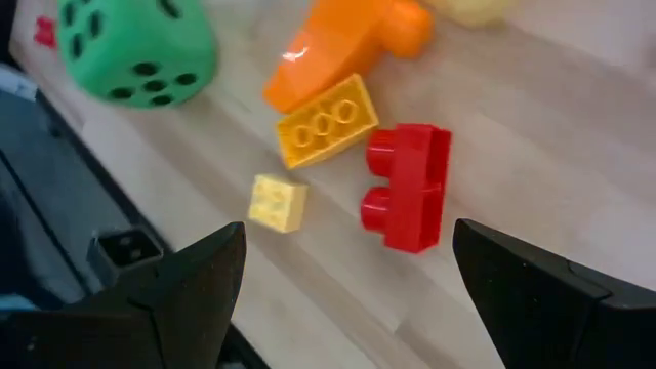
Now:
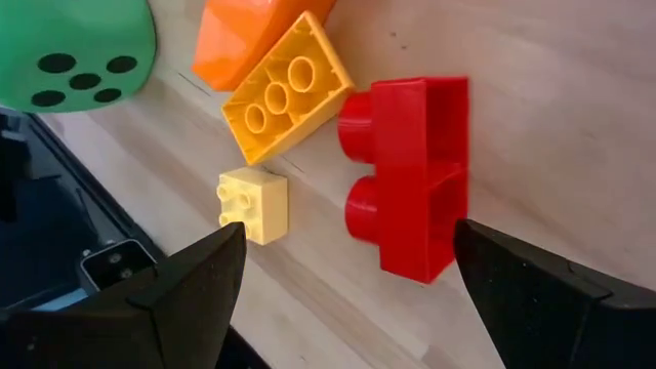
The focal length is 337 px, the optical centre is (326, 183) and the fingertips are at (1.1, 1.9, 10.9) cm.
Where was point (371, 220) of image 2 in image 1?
[381, 217]
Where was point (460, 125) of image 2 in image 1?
[444, 160]
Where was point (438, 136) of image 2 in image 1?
[432, 165]
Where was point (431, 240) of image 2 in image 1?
[422, 230]
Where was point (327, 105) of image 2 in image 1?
[359, 134]
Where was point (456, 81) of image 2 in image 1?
[446, 133]
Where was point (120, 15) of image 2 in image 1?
[198, 43]
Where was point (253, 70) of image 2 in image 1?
[309, 103]
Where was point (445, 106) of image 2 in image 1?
[438, 147]
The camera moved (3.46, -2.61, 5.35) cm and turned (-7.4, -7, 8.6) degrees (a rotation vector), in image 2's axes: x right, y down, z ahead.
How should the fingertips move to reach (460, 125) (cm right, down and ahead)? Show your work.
In image 1: (444, 160)
Lens distortion: small
Without the rotation = (444, 160) rotated by (7.4, 7, -8.6) degrees = (487, 91)
Disparity in y = 91 - 125 = -34 px
Pixels from centre = 91 - 183 = -92 px
Depth = (focal length · move down - pixels from centre · move ahead) / disparity = (337 · (-2.61) - (-92) · 5.35) / (-34) = (-879.57 - (-492.2)) / (-34) = -387.37 / (-34) = 11.4 cm
Right of the camera = (x - centre x) · depth / focal length = (460 - 326) · 11.4 / 337 = 4.5 cm
Down from the camera = (y - centre y) · depth / focal length = (125 - 183) · 11.4 / 337 = -2.0 cm
From the fingertips = (right, down, depth) - fingertips = (4.5, -2.0, 11.4) - (1.1, 1.9, 10.9) = (3.4, -3.9, 0.5) cm
Would the fingertips close on that exact spot? no
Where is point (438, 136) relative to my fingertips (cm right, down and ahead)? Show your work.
In image 1: (432, 165)
Lens distortion: small
Without the rotation = (432, 165) rotated by (7.4, 7, -8.6) degrees = (474, 99)
Disparity in y = 99 - 136 = -37 px
Pixels from centre = 99 - 183 = -84 px
Depth = (focal length · move down - pixels from centre · move ahead) / disparity = (337 · (-2.61) - (-84) · 5.35) / (-37) = (-879.57 - (-449.4)) / (-37) = -430.17 / (-37) = 11.6 cm
Right of the camera = (x - centre x) · depth / focal length = (438 - 326) · 11.6 / 337 = 3.9 cm
Down from the camera = (y - centre y) · depth / focal length = (136 - 183) · 11.6 / 337 = -1.6 cm
From the fingertips = (right, down, depth) - fingertips = (3.9, -1.6, 11.6) - (1.1, 1.9, 10.9) = (2.8, -3.5, 0.7) cm
Would the fingertips close on that exact spot? no
